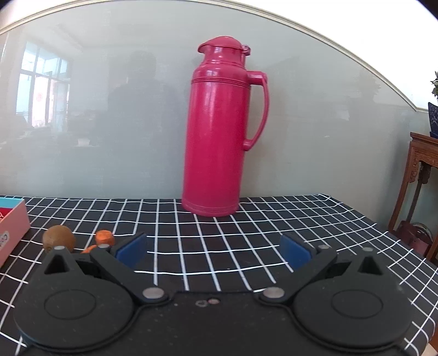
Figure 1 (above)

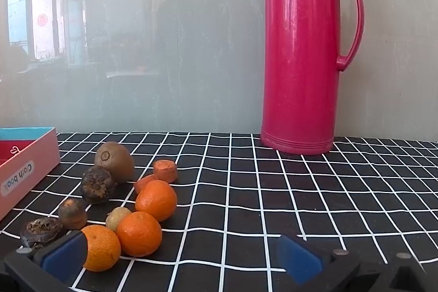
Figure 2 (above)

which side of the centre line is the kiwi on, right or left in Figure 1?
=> left
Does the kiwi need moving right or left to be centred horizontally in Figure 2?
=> right
